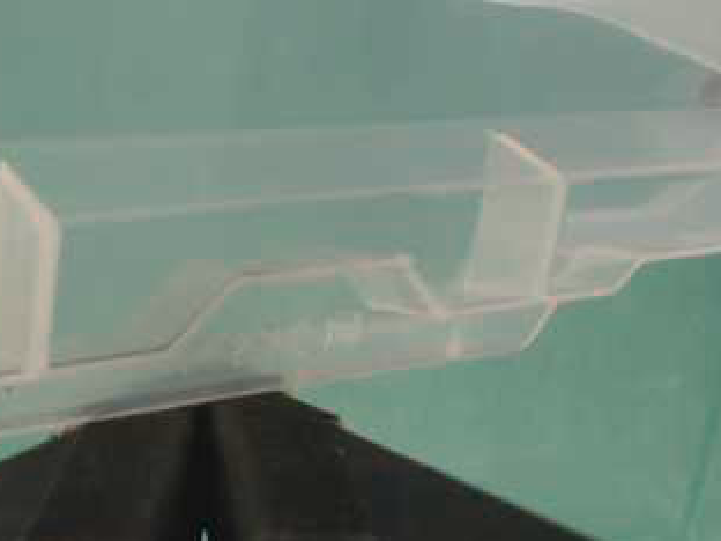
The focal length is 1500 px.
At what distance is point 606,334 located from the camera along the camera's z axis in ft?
1.41

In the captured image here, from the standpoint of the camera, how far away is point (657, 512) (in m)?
0.46

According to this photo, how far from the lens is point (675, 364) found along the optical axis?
440 millimetres

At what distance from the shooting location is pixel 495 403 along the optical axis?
423 millimetres

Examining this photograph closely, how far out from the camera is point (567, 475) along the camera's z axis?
0.44 m

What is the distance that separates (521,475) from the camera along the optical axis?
0.43m

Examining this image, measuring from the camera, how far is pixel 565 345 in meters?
0.42

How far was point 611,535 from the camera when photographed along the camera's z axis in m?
0.45

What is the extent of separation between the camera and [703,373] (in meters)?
0.45
